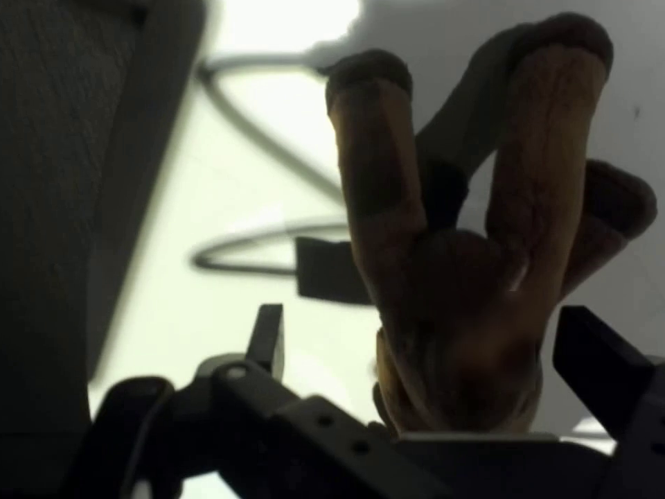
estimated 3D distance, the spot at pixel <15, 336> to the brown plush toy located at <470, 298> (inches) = 58.5
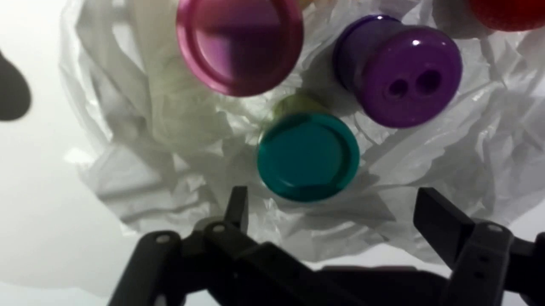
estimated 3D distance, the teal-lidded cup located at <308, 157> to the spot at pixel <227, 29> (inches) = 3.0
